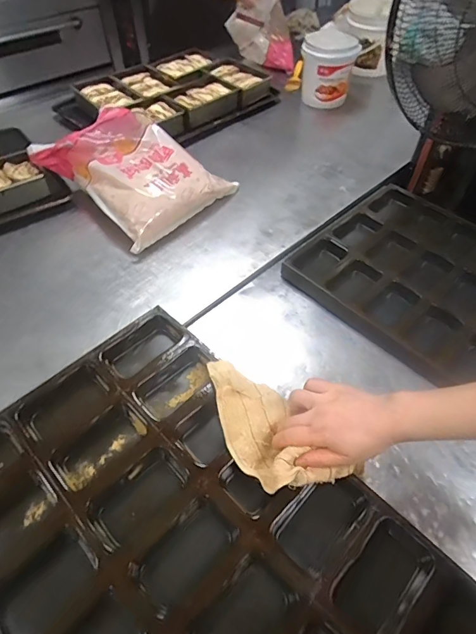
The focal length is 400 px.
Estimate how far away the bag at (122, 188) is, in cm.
91.5
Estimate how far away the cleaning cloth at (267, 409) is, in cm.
51.5
